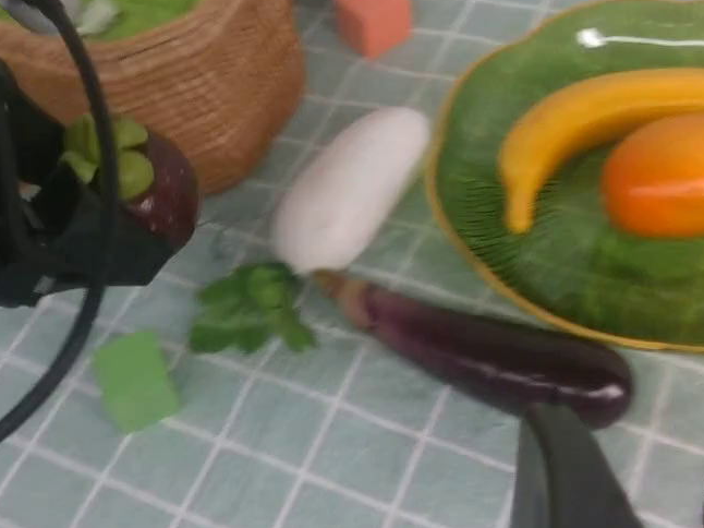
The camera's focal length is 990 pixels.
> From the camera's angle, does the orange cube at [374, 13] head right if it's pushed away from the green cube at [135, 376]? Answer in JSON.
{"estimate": "yes"}
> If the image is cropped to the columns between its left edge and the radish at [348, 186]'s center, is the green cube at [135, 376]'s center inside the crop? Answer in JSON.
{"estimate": "yes"}
